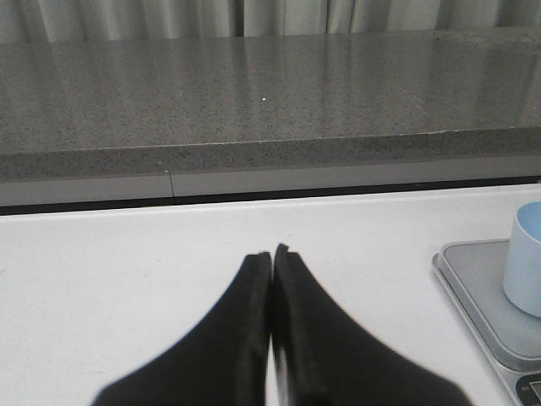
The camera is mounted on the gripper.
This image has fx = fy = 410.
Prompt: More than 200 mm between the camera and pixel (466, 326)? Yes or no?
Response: Yes.

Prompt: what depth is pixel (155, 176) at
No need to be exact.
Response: Around 576 mm.

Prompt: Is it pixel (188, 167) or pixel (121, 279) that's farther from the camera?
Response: I'd go with pixel (188, 167).

